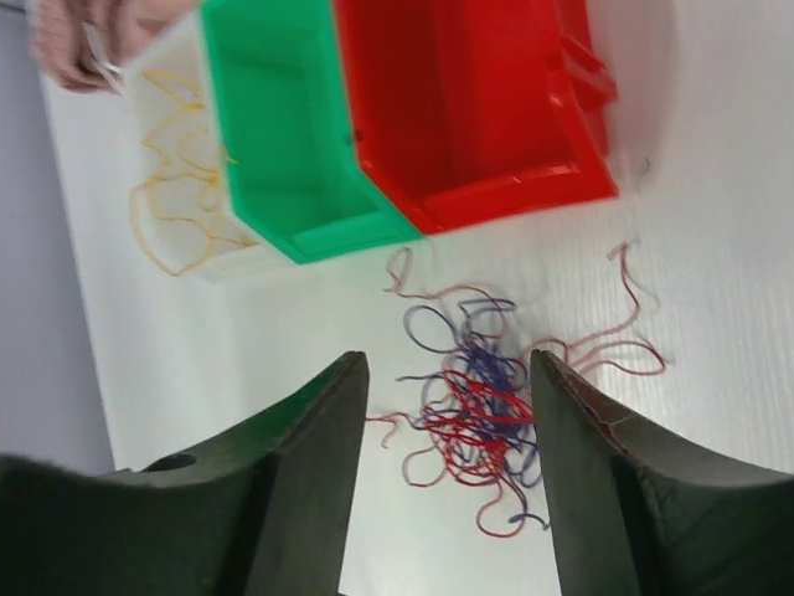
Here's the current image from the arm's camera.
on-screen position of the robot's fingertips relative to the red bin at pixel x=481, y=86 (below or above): below
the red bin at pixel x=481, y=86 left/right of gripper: right
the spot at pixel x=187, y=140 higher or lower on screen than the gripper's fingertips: higher
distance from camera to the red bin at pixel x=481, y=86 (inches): 12.7
